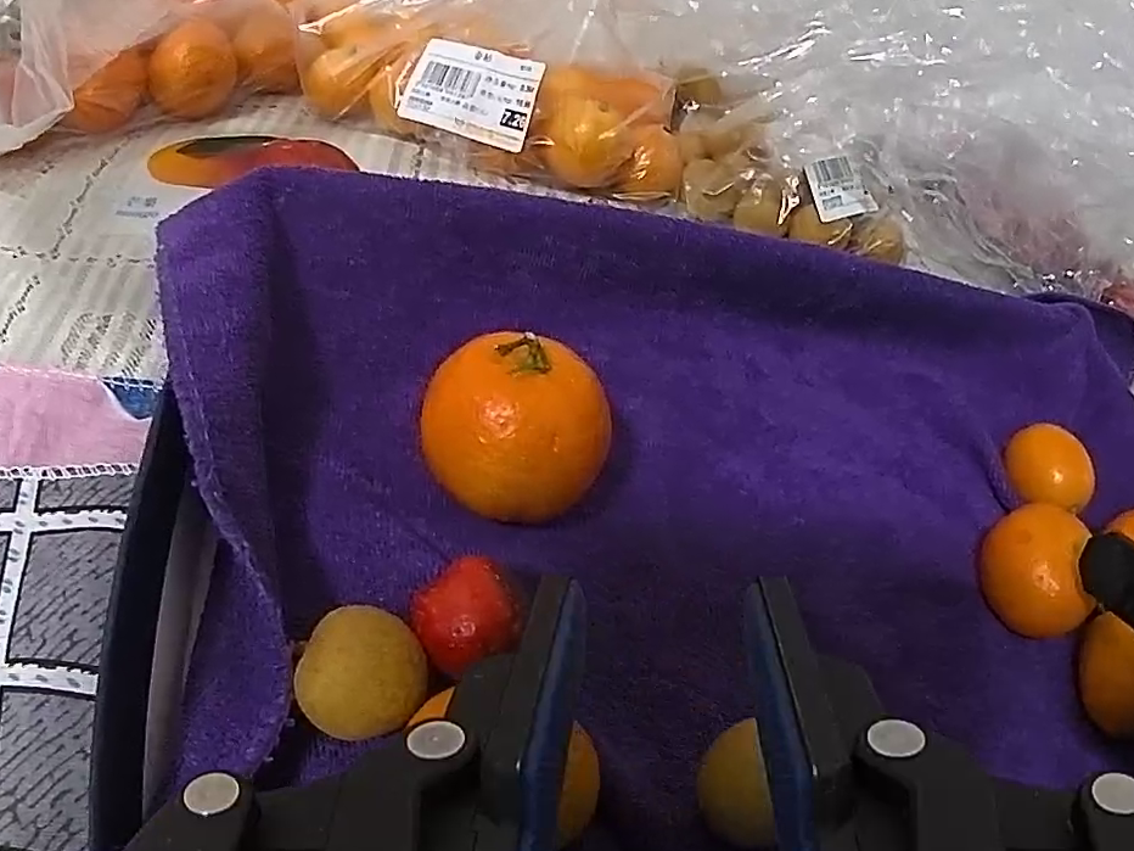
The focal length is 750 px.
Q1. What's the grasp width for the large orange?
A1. Roughly 42 mm

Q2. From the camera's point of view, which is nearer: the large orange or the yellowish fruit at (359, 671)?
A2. The yellowish fruit

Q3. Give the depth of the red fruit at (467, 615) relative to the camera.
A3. Roughly 127 mm

